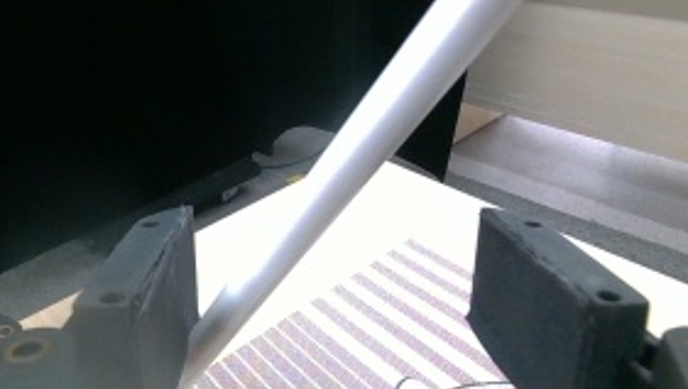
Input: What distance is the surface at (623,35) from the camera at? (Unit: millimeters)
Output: Close to 1403 millimeters.
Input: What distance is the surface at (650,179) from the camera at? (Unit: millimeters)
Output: Close to 1828 millimeters.
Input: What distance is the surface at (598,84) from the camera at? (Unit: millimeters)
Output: Close to 1492 millimeters.
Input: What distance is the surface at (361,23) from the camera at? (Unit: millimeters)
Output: Close to 1528 millimeters.
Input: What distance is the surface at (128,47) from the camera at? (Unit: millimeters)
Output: Close to 1224 millimeters.
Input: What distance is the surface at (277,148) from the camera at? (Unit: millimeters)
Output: Close to 1762 millimeters.
